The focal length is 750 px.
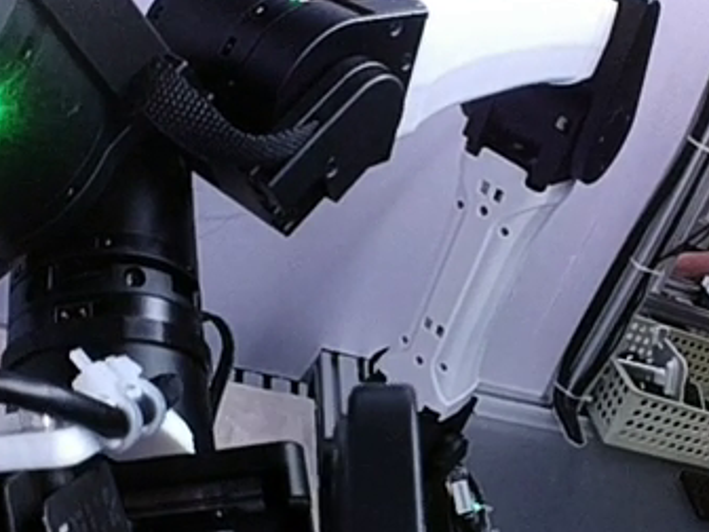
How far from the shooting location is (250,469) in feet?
0.506

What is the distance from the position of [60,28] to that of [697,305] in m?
1.333

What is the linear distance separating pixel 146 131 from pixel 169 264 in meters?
0.036

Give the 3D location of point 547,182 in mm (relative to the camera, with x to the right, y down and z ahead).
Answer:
(114, -50, 431)

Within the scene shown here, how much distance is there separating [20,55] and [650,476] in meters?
0.823

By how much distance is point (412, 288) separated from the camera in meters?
0.791

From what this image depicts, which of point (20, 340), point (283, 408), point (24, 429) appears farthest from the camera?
point (283, 408)

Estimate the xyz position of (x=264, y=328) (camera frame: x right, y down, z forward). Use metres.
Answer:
(-0.096, 0.066, 0.794)

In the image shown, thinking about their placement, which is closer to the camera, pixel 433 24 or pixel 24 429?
pixel 24 429

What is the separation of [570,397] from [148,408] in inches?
30.53

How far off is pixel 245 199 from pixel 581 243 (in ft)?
2.003

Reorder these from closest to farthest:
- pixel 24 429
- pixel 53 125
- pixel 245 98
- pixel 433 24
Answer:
pixel 24 429, pixel 53 125, pixel 245 98, pixel 433 24

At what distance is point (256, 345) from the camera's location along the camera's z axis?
31.69 inches

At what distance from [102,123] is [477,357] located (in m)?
0.386

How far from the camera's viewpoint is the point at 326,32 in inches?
8.03

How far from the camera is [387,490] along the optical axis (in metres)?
0.077

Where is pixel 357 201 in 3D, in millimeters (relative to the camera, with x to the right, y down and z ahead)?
(3, -63, 733)

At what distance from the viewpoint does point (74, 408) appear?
0.315 ft

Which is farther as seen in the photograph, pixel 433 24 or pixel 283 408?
pixel 283 408

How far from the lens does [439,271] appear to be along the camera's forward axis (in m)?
0.491

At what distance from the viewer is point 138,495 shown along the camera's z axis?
5.87 inches

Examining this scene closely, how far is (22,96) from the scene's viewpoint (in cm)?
14.4

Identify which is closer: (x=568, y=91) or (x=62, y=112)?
(x=62, y=112)
